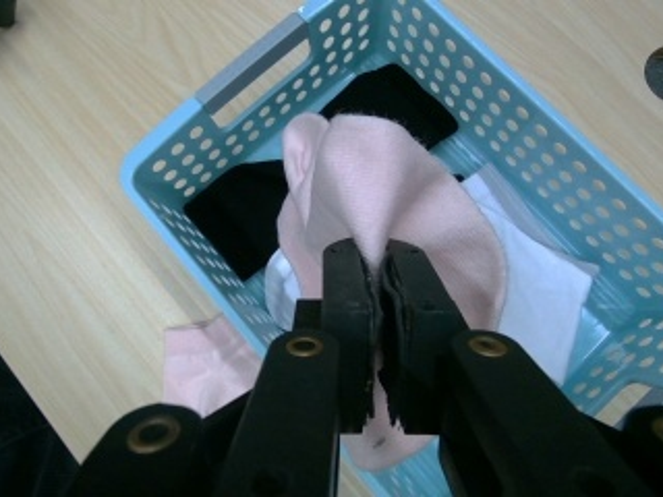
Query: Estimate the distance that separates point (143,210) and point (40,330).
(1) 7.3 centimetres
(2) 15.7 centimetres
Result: (2) 15.7 centimetres
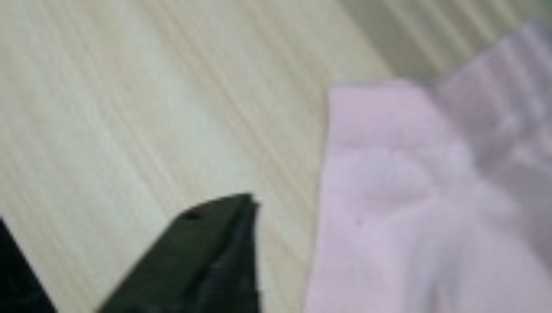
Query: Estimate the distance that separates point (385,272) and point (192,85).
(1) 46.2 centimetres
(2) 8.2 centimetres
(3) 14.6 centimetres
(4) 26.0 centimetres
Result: (2) 8.2 centimetres
